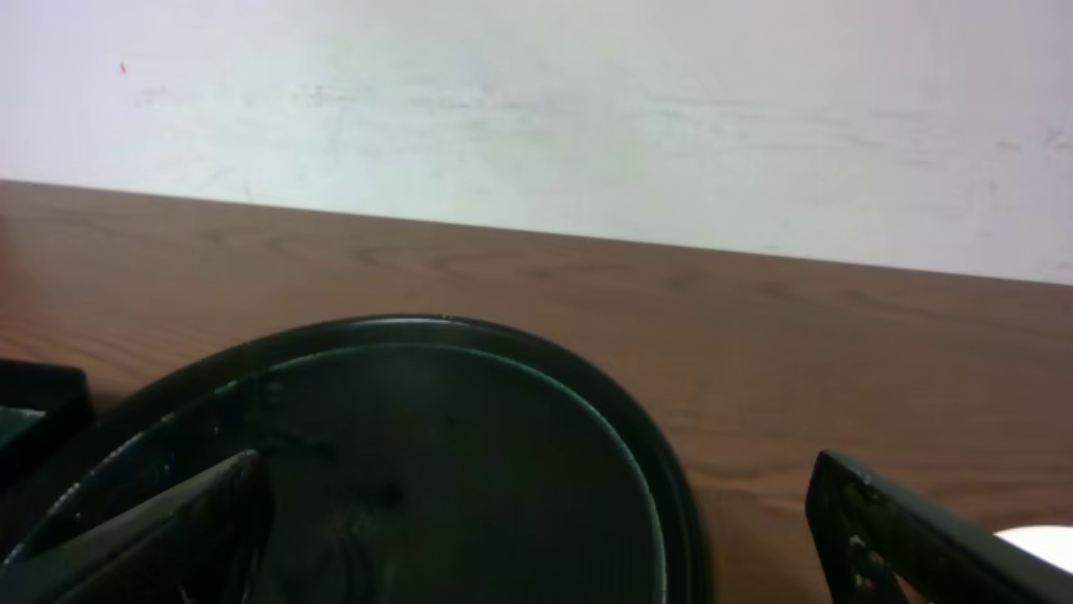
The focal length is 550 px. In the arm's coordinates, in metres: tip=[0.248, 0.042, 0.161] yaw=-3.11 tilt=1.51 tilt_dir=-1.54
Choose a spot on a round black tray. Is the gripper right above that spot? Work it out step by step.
Round black tray: at (478, 480)
Going straight down, the gripper lands: below the picture
Error right in the picture ≈ -0.035 m
Error up in the picture ≈ 0.156 m
Picture right, in the arm's axes = (cos(yaw), sin(yaw)) = (cos(-3.11), sin(-3.11)) = (-1.000, -0.032)
Picture up, in the arm's axes = (-sin(yaw), cos(yaw)) = (0.032, -1.000)
Move = error right × picture right + error up × picture up = -0.035 × (-1.000, -0.032) + 0.156 × (0.032, -1.000) = (0.040, -0.155) m
Goal = tip + move = (0.248, 0.042) + (0.040, -0.155) = (0.288, -0.113) m
Distance to move = √(0.040² + (-0.155)²) = 0.160 m
Lined up (within 0.02 m)? 0.160 ≥ 0.02, so no
